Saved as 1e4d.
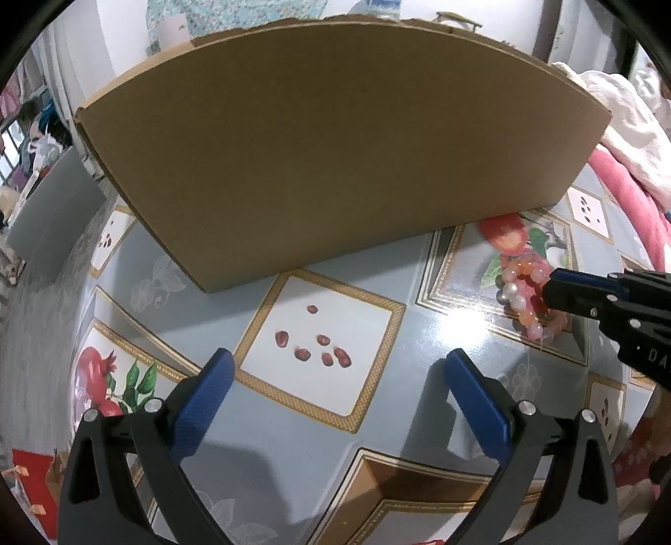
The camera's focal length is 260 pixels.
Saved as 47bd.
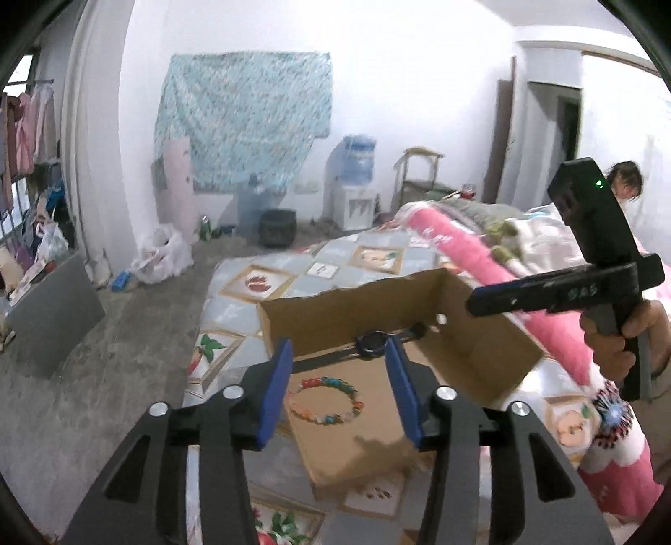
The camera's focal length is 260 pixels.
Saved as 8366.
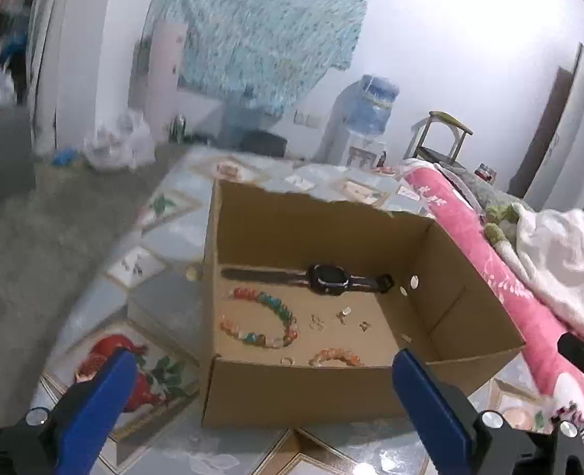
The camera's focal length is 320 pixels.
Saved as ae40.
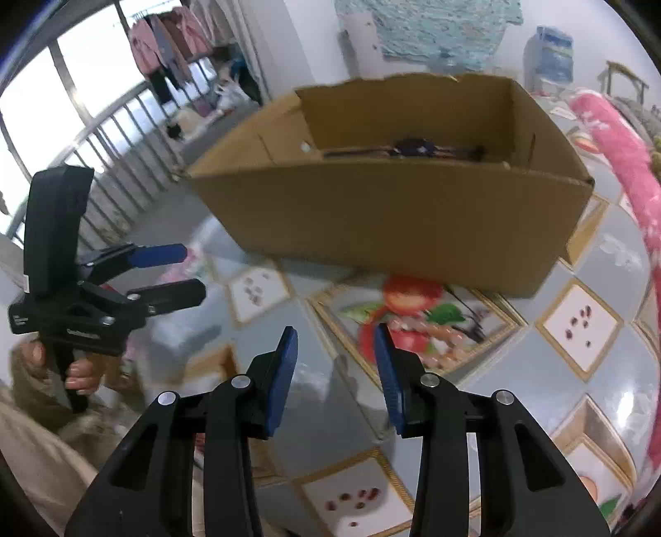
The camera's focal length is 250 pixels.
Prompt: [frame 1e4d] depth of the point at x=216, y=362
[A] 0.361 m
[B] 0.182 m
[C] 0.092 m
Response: C

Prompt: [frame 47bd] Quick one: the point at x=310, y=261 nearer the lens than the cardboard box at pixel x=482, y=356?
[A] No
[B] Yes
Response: A

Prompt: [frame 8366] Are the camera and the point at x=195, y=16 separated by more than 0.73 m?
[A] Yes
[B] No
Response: A

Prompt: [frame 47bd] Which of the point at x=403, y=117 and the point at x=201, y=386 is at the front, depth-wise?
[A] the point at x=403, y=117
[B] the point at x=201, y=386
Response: B

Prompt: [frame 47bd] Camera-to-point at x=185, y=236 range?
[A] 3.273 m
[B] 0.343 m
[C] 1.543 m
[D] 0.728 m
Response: C

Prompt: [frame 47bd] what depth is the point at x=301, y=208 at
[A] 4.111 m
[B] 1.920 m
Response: B

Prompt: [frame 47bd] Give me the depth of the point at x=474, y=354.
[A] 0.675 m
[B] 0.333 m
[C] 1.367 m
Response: B

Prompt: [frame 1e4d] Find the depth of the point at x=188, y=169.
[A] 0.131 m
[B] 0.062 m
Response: B

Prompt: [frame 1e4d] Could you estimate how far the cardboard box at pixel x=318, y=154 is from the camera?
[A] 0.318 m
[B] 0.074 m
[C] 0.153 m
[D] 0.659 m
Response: B

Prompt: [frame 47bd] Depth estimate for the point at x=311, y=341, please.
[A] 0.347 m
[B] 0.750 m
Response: A

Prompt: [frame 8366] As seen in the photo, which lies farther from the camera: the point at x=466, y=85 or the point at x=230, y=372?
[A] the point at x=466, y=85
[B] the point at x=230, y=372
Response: A

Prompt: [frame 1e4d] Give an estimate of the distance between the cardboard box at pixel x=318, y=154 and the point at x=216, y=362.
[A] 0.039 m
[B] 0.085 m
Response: B

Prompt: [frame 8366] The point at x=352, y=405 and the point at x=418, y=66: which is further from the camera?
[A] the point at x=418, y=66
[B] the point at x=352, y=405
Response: A

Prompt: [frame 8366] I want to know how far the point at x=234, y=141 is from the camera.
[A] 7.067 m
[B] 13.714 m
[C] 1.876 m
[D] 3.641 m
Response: C

